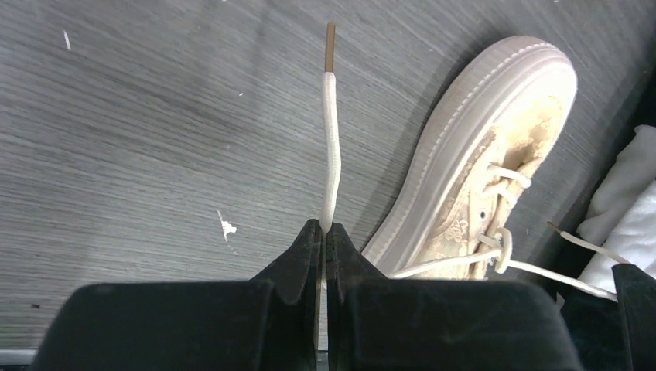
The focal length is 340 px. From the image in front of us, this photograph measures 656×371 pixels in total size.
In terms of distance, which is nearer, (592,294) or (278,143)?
(278,143)

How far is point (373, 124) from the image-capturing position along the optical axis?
8.81 inches

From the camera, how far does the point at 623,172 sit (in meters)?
0.36

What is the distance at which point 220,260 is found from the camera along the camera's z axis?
21.7cm

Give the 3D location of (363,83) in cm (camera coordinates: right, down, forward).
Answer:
(2.2, -6.5, 20.7)

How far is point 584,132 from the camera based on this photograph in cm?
34.1

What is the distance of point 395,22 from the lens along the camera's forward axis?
0.656ft

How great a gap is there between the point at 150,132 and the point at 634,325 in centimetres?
34.1

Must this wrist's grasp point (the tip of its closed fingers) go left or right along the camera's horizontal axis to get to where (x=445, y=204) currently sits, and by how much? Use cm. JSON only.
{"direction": "right", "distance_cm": 8.0}

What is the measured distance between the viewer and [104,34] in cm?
14.3

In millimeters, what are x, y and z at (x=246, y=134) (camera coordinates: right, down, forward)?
(-46, -30, 189)

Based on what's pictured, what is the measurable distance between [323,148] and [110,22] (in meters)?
0.12

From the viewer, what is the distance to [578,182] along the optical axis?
0.38 meters

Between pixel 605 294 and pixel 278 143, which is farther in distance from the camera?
pixel 605 294

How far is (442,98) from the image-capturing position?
224mm

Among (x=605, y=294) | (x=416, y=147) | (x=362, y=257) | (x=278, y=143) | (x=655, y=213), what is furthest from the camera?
(x=605, y=294)

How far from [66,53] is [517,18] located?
27.6 cm

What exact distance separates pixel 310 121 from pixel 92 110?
111 mm

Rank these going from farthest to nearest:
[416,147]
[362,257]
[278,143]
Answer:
[416,147]
[278,143]
[362,257]

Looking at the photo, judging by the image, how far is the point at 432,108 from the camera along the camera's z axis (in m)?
0.24

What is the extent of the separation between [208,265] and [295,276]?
150 mm

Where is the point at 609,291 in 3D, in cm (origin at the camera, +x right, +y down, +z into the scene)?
(30.6, 11.3, 35.8)

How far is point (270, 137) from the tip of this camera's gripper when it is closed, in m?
0.07

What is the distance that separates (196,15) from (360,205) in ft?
0.52

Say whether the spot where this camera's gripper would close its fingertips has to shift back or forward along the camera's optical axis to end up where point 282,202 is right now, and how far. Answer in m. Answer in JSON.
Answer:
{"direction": "forward", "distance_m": 0.070}

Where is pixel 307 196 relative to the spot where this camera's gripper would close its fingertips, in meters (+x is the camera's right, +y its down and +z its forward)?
(-0.011, -0.012, 0.076)

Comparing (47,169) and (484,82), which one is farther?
(484,82)
